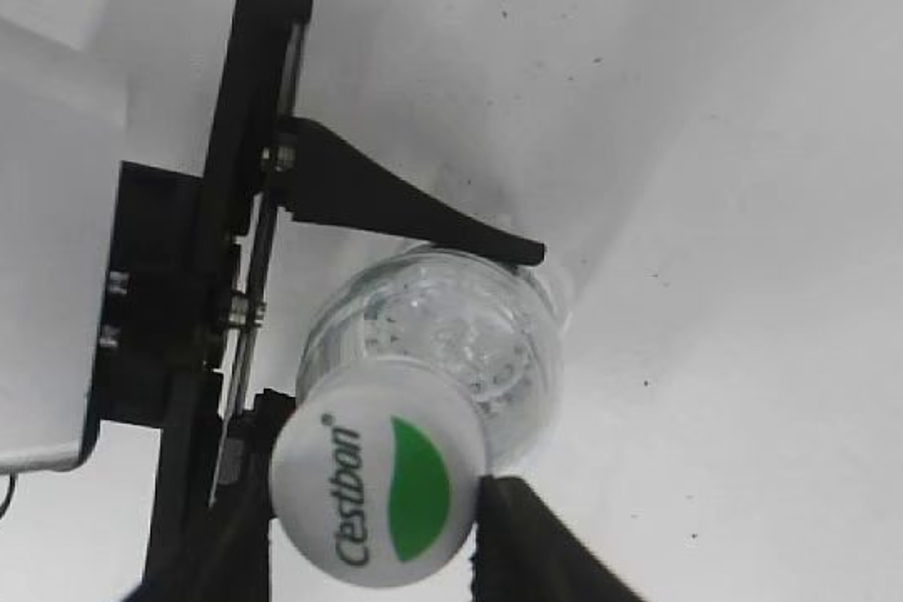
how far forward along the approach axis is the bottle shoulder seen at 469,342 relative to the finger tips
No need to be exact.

2 inches in the pointing direction.

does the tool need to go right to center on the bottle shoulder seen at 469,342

Yes.

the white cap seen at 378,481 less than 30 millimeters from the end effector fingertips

Yes.

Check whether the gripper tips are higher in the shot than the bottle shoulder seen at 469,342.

No.

